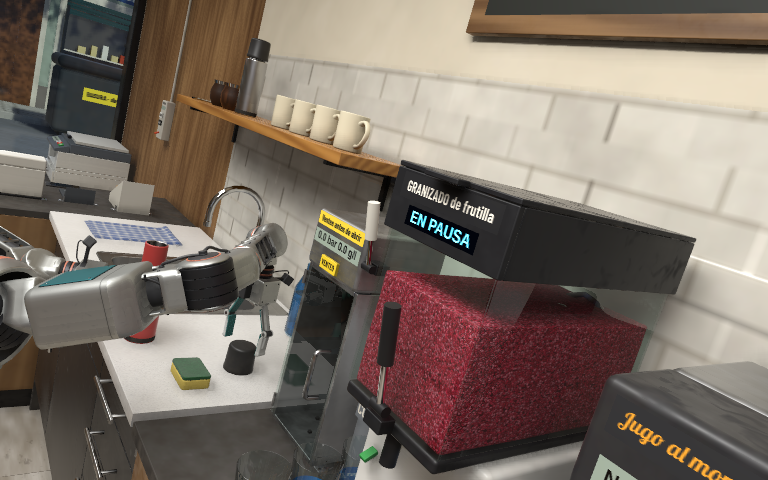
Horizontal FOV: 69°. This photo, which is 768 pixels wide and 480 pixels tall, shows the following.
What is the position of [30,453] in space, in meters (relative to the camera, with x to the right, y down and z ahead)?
(-1.400, 0.845, 2.199)

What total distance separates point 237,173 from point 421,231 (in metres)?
1.821

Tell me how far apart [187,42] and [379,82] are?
1.945 meters

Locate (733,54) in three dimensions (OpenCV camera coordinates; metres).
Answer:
(0.558, -0.296, 0.887)

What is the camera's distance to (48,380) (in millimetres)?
2142

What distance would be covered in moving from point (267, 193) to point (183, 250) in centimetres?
43.8

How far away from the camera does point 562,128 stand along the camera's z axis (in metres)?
1.117

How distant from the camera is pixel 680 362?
2.947 feet

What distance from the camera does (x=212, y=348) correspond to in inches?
57.91

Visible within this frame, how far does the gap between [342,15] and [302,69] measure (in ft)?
0.862

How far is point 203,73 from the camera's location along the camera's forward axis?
284.6cm

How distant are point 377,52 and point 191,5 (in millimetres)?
1917

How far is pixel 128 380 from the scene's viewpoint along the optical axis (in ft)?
3.987

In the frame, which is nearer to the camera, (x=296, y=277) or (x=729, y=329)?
(x=729, y=329)

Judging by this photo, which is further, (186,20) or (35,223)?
(186,20)

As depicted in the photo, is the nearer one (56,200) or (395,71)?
(395,71)

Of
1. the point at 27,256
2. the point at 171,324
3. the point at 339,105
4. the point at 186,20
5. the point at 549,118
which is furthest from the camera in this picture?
the point at 186,20

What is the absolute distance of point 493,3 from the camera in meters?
1.272

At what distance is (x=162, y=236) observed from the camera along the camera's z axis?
2.336 metres

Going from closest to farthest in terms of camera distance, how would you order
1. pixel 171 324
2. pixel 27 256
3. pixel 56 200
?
pixel 27 256 < pixel 171 324 < pixel 56 200

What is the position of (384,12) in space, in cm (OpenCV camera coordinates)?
(0.1, -67.5, 164.9)

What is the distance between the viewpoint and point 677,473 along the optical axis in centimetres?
49.8

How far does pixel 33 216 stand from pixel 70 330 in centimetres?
166.6
